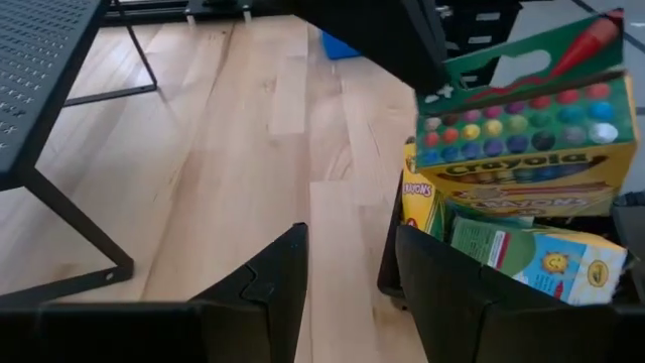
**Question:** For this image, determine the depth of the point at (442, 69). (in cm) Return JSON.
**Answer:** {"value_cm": 13.1}

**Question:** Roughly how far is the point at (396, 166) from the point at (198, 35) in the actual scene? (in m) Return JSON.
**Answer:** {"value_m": 0.458}

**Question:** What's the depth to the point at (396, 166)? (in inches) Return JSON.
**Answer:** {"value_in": 13.7}

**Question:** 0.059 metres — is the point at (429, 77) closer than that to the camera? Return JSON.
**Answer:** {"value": false}

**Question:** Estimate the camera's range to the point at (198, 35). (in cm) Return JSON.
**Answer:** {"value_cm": 58.2}

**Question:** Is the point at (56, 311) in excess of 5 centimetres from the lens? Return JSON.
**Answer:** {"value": false}

